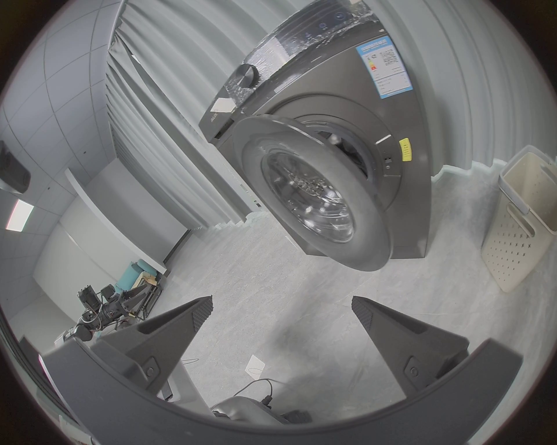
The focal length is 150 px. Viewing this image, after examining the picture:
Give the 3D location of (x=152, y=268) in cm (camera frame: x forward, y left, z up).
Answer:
(221.2, 234.0, -87.9)

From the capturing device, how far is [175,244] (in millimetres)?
3273

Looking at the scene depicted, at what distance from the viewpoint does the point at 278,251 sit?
1.046m

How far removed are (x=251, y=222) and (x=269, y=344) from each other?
126.6 centimetres

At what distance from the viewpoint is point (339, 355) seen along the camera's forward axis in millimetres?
409

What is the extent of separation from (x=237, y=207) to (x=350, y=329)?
4.657ft

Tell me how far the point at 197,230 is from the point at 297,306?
317.1cm

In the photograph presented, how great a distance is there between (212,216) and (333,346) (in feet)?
6.762

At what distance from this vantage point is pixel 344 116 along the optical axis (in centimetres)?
26.8

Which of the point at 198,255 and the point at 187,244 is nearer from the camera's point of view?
the point at 198,255

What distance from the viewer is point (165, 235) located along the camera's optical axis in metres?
3.122

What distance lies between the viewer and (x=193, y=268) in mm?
1813

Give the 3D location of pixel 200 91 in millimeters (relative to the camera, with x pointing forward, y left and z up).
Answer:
(777, 551, 925)

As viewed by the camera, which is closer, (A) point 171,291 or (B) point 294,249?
(B) point 294,249

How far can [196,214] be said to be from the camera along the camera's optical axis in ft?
7.533

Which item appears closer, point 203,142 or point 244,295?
point 244,295

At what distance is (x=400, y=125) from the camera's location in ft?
0.719
